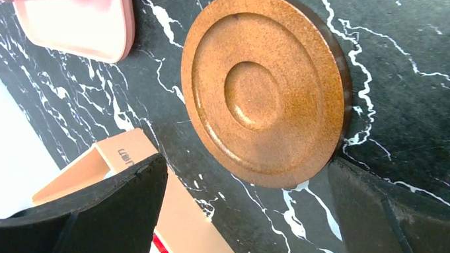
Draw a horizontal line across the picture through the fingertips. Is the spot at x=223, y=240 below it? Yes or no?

Yes.

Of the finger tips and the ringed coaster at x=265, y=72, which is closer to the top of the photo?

The ringed coaster at x=265, y=72 is closer to the top edge than the finger tips.

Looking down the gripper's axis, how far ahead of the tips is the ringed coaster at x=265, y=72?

Depth-wise, along the approach, the ringed coaster at x=265, y=72 lies in front of the fingers by 0.036 m.

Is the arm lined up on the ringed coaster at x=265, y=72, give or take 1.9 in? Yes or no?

Yes

